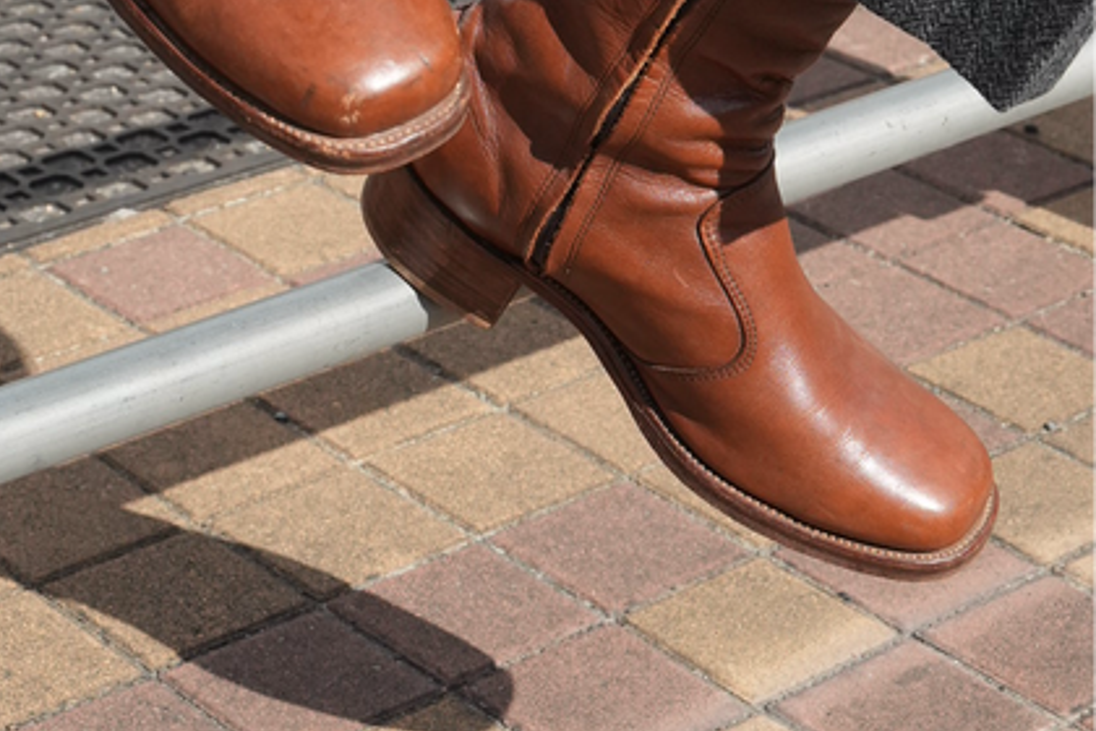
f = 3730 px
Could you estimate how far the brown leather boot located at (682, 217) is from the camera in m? 1.45 metres.
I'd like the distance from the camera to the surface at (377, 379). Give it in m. 2.08 metres.
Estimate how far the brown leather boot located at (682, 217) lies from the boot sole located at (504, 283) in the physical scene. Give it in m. 0.09 metres.
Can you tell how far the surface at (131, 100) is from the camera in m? 2.45 metres.
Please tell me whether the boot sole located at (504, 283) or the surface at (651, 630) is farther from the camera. The surface at (651, 630).
